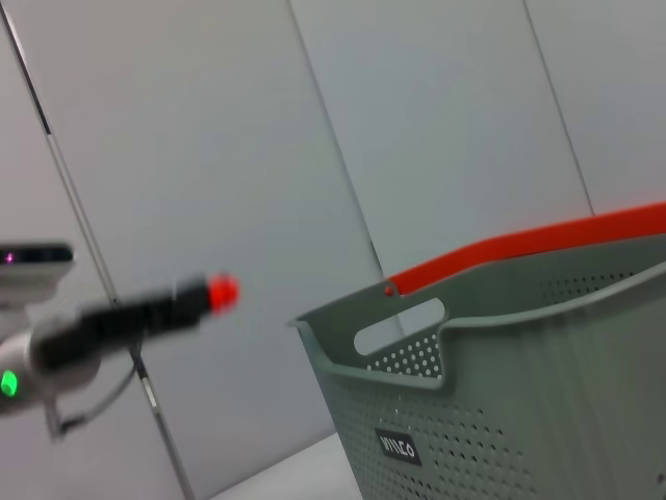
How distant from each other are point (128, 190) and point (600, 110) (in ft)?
1.84

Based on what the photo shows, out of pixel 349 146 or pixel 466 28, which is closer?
pixel 466 28

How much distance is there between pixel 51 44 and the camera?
784 mm

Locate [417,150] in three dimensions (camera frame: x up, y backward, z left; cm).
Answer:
(12.5, -77.4, -9.7)

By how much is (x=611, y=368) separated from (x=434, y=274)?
379 mm

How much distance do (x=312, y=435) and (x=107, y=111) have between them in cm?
50.5

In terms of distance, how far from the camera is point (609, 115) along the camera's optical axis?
0.54 metres

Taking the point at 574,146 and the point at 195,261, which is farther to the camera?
the point at 195,261

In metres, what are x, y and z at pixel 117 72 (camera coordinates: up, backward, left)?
(0.229, -0.811, 0.283)

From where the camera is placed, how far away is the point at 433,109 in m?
0.73

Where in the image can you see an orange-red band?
(520,249)

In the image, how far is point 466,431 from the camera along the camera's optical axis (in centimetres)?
36.5

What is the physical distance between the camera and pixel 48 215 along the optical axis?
0.77m

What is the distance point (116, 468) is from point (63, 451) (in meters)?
0.06

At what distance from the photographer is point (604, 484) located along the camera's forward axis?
304 millimetres

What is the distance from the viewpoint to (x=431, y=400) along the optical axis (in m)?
0.38

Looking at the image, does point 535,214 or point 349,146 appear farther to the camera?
point 349,146

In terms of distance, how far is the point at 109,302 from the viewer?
0.79m
